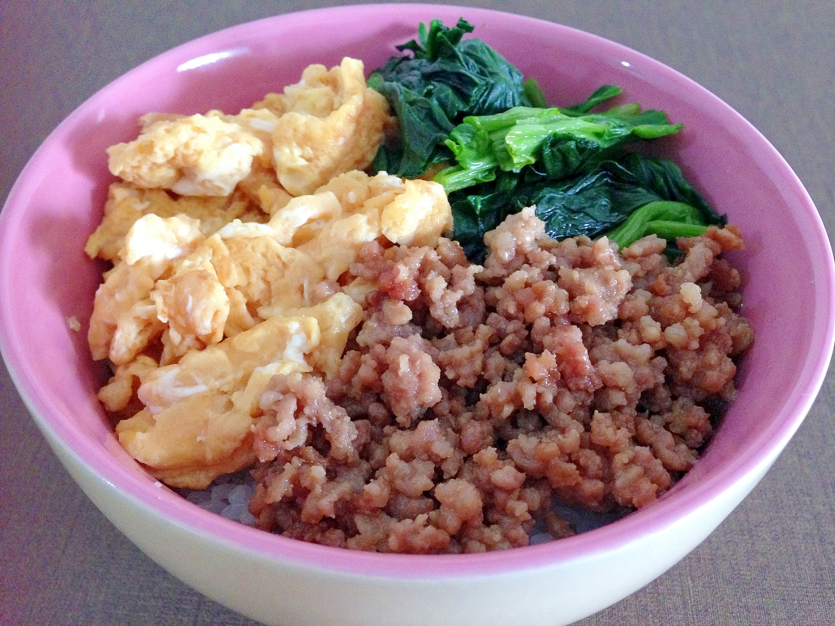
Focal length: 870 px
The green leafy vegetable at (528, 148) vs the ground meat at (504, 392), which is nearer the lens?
ground meat
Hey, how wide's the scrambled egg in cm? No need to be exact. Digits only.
5
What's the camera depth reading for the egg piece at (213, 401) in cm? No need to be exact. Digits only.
15
